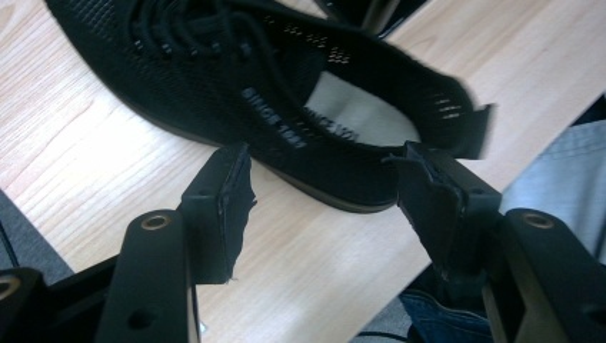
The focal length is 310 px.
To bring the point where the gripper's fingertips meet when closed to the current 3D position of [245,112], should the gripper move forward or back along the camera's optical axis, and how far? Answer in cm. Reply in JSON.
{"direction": "forward", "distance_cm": 7.7}

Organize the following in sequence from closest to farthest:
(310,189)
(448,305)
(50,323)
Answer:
(50,323) < (310,189) < (448,305)

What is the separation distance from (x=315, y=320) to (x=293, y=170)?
114mm

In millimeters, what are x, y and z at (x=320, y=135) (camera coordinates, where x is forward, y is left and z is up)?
(181, -10, 21)

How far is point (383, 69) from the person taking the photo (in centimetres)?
20.8

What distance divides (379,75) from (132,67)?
162mm

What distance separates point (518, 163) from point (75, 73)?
34.8cm

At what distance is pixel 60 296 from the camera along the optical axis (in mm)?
66

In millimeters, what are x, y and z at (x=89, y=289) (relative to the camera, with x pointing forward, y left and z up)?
(69, 48, -26)

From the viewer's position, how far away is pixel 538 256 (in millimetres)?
61

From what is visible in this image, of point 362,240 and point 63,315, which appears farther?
point 362,240

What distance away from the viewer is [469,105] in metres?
0.179

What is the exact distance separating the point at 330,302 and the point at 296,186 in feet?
0.292

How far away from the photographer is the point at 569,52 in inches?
9.95

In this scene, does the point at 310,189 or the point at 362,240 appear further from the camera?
the point at 362,240

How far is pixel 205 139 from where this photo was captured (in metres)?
0.211

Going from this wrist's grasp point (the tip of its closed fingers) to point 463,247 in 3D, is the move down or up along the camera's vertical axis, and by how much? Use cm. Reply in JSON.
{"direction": "down", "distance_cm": 2.4}

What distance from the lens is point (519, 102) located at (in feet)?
0.811

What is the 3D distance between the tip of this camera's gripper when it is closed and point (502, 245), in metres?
0.059

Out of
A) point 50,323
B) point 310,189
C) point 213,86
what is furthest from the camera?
point 310,189

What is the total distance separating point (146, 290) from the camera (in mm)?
56

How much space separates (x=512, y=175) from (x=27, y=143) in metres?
0.368

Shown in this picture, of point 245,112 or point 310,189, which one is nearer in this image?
point 245,112

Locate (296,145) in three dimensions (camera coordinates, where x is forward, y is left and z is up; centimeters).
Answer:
(18.9, 0.4, 1.6)

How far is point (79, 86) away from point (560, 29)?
0.385 m

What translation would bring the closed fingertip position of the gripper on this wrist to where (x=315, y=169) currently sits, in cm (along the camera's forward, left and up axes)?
(8.8, -0.3, -0.3)

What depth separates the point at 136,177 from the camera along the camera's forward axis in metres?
0.228
